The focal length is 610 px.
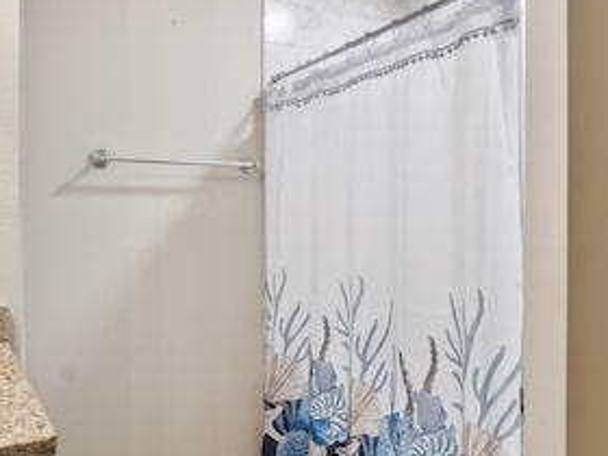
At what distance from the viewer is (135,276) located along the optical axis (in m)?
2.37

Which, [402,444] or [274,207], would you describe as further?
[274,207]

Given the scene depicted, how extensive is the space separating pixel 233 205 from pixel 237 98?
440 millimetres

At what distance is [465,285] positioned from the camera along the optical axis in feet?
5.35

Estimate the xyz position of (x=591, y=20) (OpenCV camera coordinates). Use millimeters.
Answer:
(635, -456, 1303)

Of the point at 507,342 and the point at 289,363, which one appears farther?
the point at 289,363

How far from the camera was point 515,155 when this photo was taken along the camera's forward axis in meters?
1.52

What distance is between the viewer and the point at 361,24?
2.81 m

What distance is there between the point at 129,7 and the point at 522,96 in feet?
5.10

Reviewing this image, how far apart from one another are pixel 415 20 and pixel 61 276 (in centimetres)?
150

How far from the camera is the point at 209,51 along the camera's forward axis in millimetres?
2493

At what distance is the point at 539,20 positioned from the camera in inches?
52.1

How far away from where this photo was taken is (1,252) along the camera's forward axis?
5.42ft

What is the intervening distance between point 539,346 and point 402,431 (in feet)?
2.24

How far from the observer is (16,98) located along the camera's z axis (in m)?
1.68

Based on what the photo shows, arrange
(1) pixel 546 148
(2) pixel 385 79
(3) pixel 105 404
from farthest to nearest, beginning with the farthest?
(3) pixel 105 404, (2) pixel 385 79, (1) pixel 546 148

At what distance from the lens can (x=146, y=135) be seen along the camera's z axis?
7.82 feet

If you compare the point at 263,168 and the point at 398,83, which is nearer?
the point at 398,83

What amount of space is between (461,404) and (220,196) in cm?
132

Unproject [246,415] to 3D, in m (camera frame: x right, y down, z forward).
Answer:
(-0.23, 0.79, 2.58)

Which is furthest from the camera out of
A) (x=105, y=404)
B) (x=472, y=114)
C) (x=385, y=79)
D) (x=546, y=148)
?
(x=105, y=404)

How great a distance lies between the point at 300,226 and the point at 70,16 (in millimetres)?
1123

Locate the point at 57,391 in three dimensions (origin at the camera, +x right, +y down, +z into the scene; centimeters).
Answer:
(-87, 58, 224)
